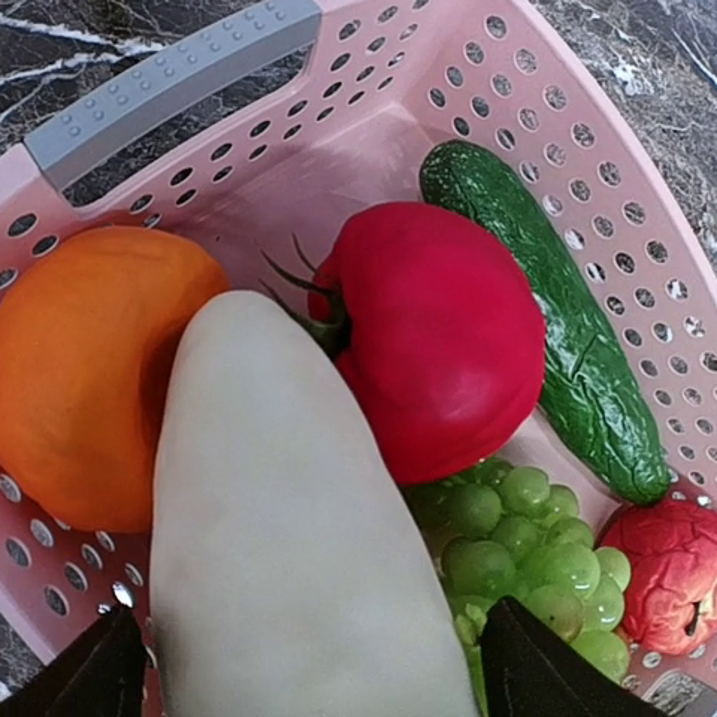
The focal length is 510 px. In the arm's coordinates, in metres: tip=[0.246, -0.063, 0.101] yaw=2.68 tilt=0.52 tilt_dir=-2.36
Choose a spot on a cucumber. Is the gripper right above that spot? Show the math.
Cucumber: at (592, 402)
Where the gripper would land: (314, 631)
Gap right in the picture ≈ 0.112 m
Gap up in the picture ≈ 0.041 m
Picture right, in the arm's axes = (cos(yaw), sin(yaw)) = (cos(2.68), sin(2.68)) = (-0.895, 0.445)
Picture up, in the arm's axes = (-sin(yaw), cos(yaw)) = (-0.445, -0.895)
Move = gap right · picture right + gap up · picture up = 0.112 · (-0.895, 0.445) + 0.041 · (-0.445, -0.895) = (-0.118, 0.013) m
New position = tip + move = (0.246, -0.063) + (-0.118, 0.013) = (0.128, -0.050) m
Length of the move = √((-0.118)² + 0.013²) = 0.119 m
Lined up (within 0.02 m)? 0.119 ≥ 0.02, so no
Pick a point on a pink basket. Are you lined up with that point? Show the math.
Pink basket: at (402, 75)
Where the gripper would land: (314, 631)
Gap right in the picture ≈ 0.050 m
Gap up in the picture ≈ 0.167 m
Picture right, in the arm's axes = (cos(yaw), sin(yaw)) = (cos(2.68), sin(2.68)) = (-0.895, 0.445)
Picture up, in the arm's axes = (-sin(yaw), cos(yaw)) = (-0.445, -0.895)
Move = gap right · picture right + gap up · picture up = 0.050 · (-0.895, 0.445) + 0.167 · (-0.445, -0.895) = (-0.119, -0.127) m
New position = tip + move = (0.246, -0.063) + (-0.119, -0.127) = (0.127, -0.190) m
Length of the move = √((-0.119)² + (-0.127)²) = 0.174 m
Lined up (within 0.02 m)? 0.174 ≥ 0.02, so no
